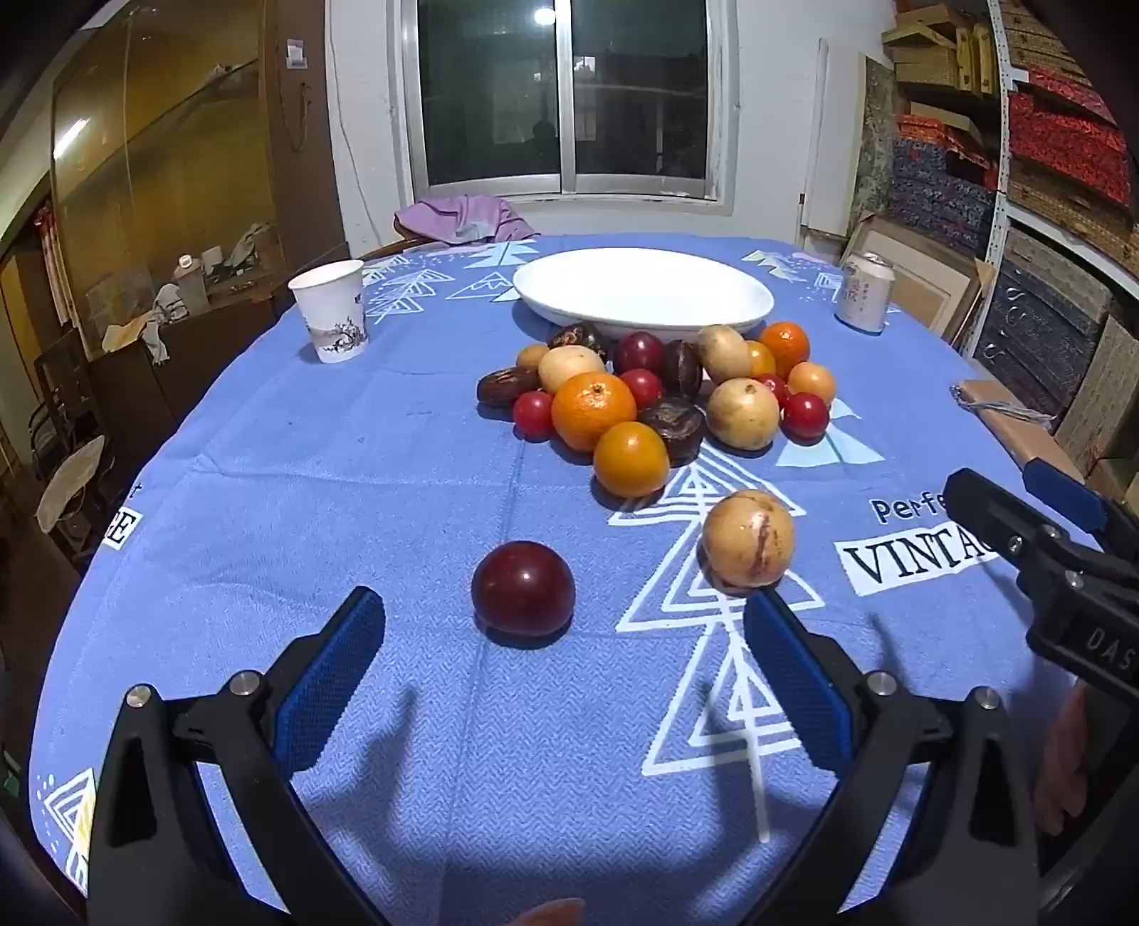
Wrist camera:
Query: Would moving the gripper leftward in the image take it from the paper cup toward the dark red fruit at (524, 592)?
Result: no
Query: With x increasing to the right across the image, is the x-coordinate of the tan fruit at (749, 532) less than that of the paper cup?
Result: no
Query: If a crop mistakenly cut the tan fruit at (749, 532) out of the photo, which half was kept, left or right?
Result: left
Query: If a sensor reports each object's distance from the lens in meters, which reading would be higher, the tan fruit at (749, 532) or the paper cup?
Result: the paper cup
